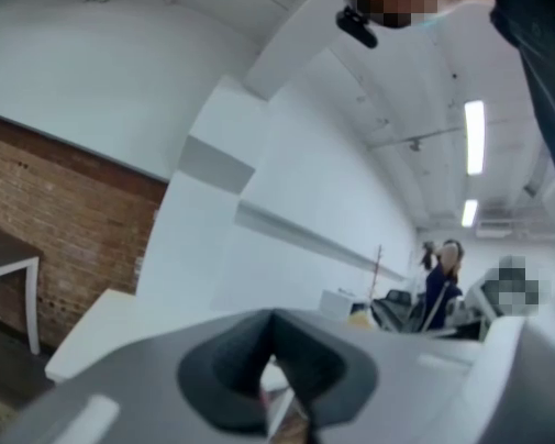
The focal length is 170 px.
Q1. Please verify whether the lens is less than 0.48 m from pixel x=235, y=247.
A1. No.

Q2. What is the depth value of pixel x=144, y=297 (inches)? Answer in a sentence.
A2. Measured from the camera, pixel x=144, y=297 is 25.3 in away.

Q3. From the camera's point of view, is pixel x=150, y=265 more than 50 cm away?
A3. Yes.

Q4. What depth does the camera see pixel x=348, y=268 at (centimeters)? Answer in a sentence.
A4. Pixel x=348, y=268 has a depth from the camera of 197.5 cm.

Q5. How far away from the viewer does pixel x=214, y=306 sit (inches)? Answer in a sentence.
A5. Pixel x=214, y=306 is at a depth of 39.9 in.

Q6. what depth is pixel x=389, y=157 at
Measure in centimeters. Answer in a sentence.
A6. The z-distance from the camera to pixel x=389, y=157 is 234.0 cm.

